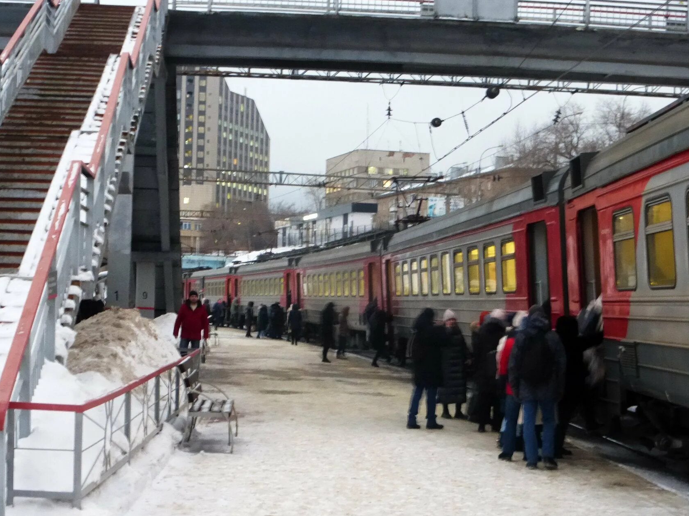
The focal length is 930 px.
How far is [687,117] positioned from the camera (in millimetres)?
8242

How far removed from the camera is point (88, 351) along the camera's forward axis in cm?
1250

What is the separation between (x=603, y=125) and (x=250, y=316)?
31.2 metres

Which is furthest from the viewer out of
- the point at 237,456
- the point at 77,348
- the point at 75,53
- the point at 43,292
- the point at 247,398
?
the point at 75,53

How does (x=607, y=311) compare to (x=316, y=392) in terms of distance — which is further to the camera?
(x=316, y=392)

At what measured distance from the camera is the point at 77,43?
20.8 meters

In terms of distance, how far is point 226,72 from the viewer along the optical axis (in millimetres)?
23997

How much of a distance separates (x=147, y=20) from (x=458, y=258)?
7.65m

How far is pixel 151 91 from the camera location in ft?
76.5

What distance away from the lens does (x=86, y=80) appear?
1779cm

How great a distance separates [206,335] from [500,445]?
7649 mm

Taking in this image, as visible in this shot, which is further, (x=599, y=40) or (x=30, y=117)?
(x=599, y=40)

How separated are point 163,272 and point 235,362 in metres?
8.34

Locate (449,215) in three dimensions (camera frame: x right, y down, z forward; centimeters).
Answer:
(212, -85, 1880)

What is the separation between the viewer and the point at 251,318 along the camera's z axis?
133 ft

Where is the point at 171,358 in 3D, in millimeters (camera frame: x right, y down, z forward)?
(-2872, 1681, 15620)

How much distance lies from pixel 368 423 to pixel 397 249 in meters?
11.0

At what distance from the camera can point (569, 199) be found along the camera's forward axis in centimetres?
1194

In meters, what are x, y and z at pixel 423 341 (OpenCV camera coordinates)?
(1.05, 1.11, 12.39)

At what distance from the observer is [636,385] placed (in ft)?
30.2

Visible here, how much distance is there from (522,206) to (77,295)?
679 centimetres

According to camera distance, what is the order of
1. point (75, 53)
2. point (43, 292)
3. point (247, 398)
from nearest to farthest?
point (43, 292), point (247, 398), point (75, 53)

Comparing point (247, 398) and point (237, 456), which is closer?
point (237, 456)
